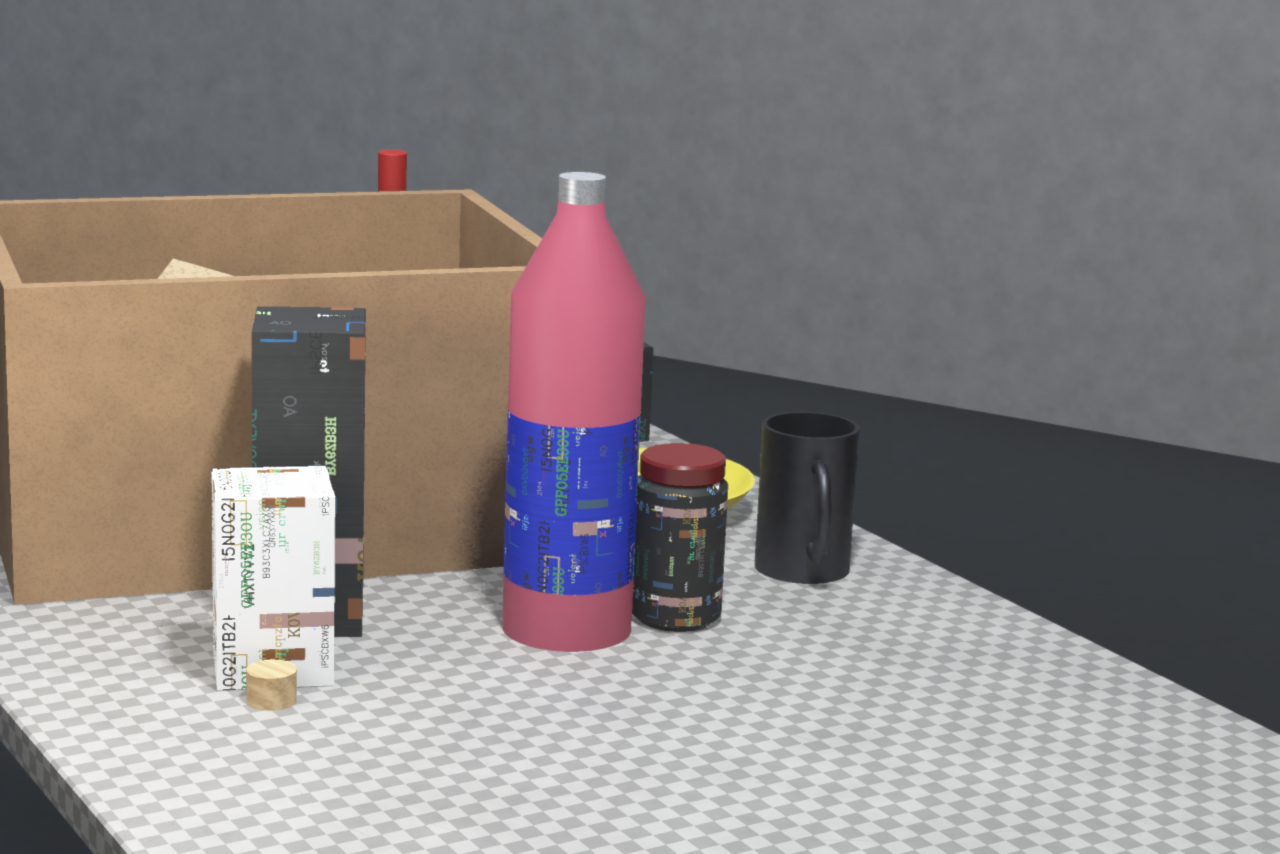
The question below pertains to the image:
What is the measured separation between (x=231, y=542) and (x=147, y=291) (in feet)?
0.715

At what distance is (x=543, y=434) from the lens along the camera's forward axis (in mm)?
1554

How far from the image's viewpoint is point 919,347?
488.0 centimetres

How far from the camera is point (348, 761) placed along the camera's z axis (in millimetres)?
1410

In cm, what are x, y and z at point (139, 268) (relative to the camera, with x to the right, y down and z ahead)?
(-39.3, -12.5, 188.6)

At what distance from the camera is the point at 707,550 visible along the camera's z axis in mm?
1619

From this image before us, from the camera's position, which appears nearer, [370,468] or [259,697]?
[259,697]

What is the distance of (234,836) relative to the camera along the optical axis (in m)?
1.309

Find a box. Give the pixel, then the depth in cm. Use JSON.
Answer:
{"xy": [273, 572], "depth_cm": 148.9}

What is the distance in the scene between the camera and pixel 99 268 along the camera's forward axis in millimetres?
1875

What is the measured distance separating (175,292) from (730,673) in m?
0.449

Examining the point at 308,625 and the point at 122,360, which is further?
the point at 122,360

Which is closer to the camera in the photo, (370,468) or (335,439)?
(335,439)

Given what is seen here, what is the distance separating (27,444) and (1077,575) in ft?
8.446

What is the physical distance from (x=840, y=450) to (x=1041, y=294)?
3.095m

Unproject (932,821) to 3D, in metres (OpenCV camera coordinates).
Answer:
(0.166, 0.224, 1.364)

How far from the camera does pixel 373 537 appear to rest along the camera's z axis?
67.10 inches

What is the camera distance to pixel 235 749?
1.419 metres

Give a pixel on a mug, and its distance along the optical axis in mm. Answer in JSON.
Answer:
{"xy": [806, 497], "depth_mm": 1720}
